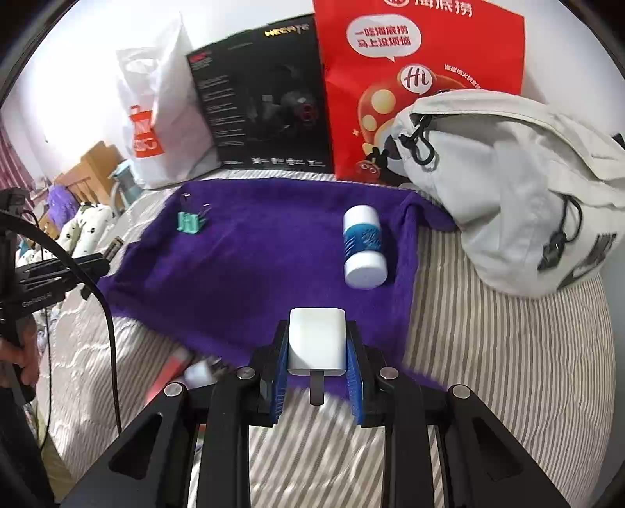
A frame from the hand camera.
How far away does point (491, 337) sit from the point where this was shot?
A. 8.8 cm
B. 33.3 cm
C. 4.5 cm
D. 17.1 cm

D

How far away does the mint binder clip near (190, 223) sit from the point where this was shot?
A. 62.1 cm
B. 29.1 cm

B

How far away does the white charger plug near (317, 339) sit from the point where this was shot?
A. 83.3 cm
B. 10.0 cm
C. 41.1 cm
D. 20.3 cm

B

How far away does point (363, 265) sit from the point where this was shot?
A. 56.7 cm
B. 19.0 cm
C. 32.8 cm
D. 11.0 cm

B

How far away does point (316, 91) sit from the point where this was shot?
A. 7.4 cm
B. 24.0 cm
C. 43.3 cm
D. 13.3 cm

B

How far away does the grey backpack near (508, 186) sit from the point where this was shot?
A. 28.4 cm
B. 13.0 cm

B

